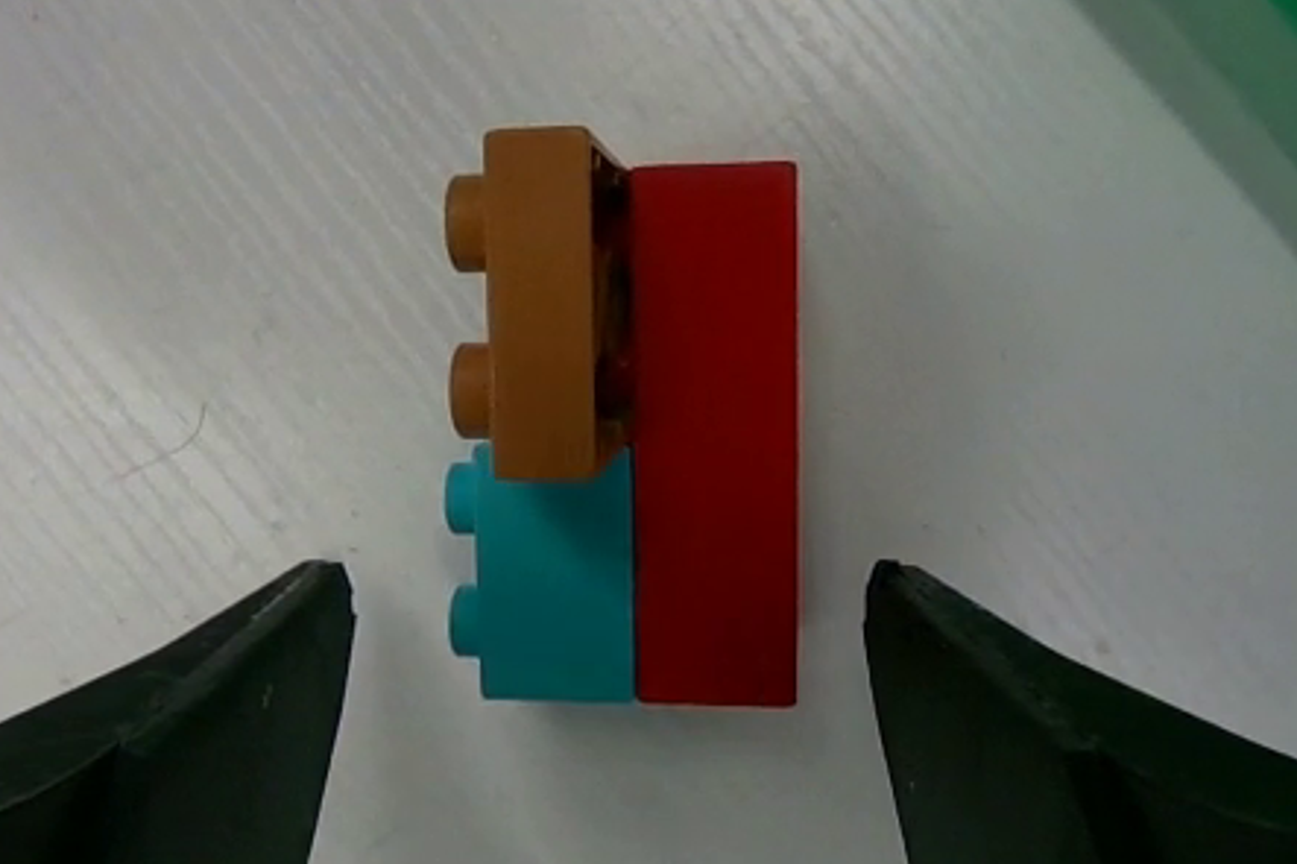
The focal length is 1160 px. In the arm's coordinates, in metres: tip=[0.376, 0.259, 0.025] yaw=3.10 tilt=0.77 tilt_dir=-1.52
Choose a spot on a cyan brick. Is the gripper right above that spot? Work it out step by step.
Cyan brick: pixel (548, 590)
Spot straight below the gripper: (602, 587)
Gap right in the image ≈ -0.005 m
Gap up in the image ≈ 0.002 m
Image right, in the arm's axes = (cos(yaw), sin(yaw)) = (cos(3.10), sin(3.10)) = (-0.999, 0.042)
Image up, in the arm's axes = (-sin(yaw), cos(yaw)) = (-0.042, -0.999)
Move = gap right × image right + gap up × image up = -0.005 × (-0.999, 0.042) + 0.002 × (-0.042, -0.999) = (0.005, -0.002) m
Target = tip + move = (0.376, 0.259) + (0.005, -0.002) = (0.381, 0.257) m
Distance to move = √(0.005² + (-0.002)²) = 0.005 m
Lined up (within 0.02 m)? 0.005 < 0.02, so yes
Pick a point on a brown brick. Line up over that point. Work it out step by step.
Brown brick: pixel (546, 329)
Spot straight below the gripper: (602, 587)
Gap right in the image ≈ 0.000 m
Gap up in the image ≈ 0.033 m
Image right, in the arm's axes = (cos(yaw), sin(yaw)) = (cos(3.10), sin(3.10)) = (-0.999, 0.042)
Image up, in the arm's axes = (-sin(yaw), cos(yaw)) = (-0.042, -0.999)
Move = gap right × image right + gap up × image up = 0.000 × (-0.999, 0.042) + 0.033 × (-0.042, -0.999) = (-0.001, -0.033) m
Target = tip + move = (0.376, 0.259) + (-0.001, -0.033) = (0.375, 0.226) m
Distance to move = √((-0.001)² + (-0.033)²) = 0.033 m
Lined up before the move (within 0.02 m)? 0.033 ≥ 0.02, so no
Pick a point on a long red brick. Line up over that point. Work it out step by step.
Long red brick: pixel (721, 434)
Spot straight below the gripper: (602, 587)
Gap right in the image ≈ 0.015 m
Gap up in the image ≈ 0.021 m
Image right, in the arm's axes = (cos(yaw), sin(yaw)) = (cos(3.10), sin(3.10)) = (-0.999, 0.042)
Image up, in the arm's axes = (-sin(yaw), cos(yaw)) = (-0.042, -0.999)
Move = gap right × image right + gap up × image up = 0.015 × (-0.999, 0.042) + 0.021 × (-0.042, -0.999) = (-0.016, -0.020) m
Target = tip + move = (0.376, 0.259) + (-0.016, -0.020) = (0.360, 0.239) m
Distance to move = √((-0.016)² + (-0.020)²) = 0.026 m
Lined up before the move (within 0.02 m)? 0.026 ≥ 0.02, so no
